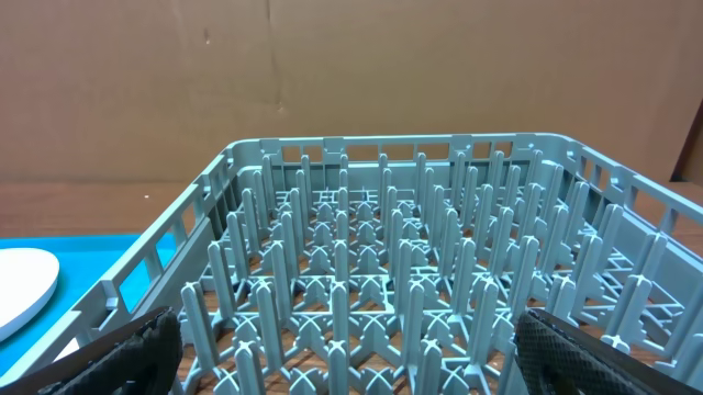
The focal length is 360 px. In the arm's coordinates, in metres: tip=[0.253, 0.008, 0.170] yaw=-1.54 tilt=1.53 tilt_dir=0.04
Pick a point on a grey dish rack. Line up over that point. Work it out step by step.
Grey dish rack: pixel (383, 273)
Going straight down, the gripper lands: below the picture
Offset right in the picture ≈ 0.030 m
Offset up in the picture ≈ 0.228 m
Picture right, in the arm's axes = (cos(yaw), sin(yaw)) = (cos(-1.54), sin(-1.54)) = (0.031, -1.000)
Picture up, in the arm's axes = (-sin(yaw), cos(yaw)) = (1.000, 0.031)
Move = offset right × picture right + offset up × picture up = 0.030 × (0.031, -1.000) + 0.228 × (1.000, 0.031) = (0.229, -0.023) m
Target = tip + move = (0.253, 0.008) + (0.229, -0.023) = (0.482, -0.015) m
Distance to move = √(0.229² + (-0.023)²) = 0.230 m
Lined up to begin with (within 0.02 m)? 0.230 ≥ 0.02, so no
